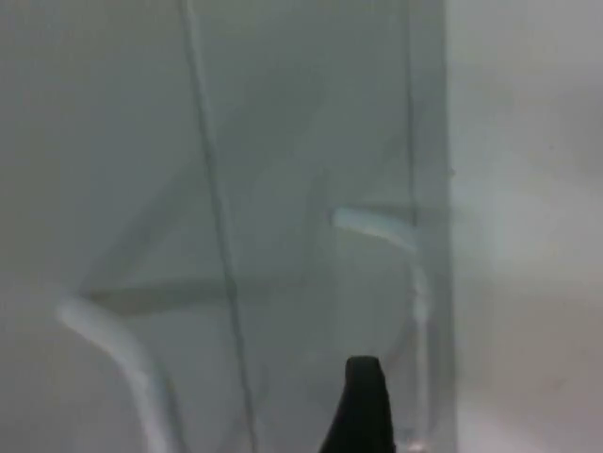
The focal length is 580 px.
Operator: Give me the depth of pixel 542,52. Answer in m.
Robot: about 0.159 metres
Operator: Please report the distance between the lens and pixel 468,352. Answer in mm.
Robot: about 203 millimetres
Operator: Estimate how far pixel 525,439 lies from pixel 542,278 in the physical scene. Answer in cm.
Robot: about 5.8 centimetres
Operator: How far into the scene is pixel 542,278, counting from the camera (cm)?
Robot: about 17.6 centimetres
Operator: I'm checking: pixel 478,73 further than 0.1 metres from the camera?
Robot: yes
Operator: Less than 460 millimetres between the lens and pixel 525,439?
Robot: yes
